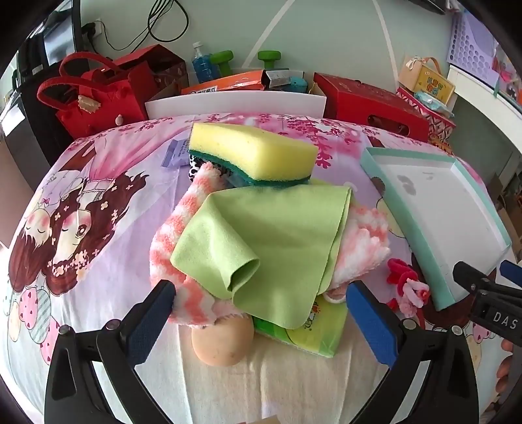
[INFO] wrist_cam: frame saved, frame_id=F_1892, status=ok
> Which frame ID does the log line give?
F_1892
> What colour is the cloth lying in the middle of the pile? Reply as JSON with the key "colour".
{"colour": "green"}
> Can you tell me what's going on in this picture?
Black gripper fingers reach toward a pile of cloths, a sponge and other items on a table with a colourful printed cover, with bags and boxes behind it.
> Tell me how far into the scene the yellow sponge at [251, 155] sits, measured from the camera. Use a full sentence.
The yellow sponge at [251, 155] appears at a camera distance of 11.9 cm.
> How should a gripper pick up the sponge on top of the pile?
Pinch its sides gently
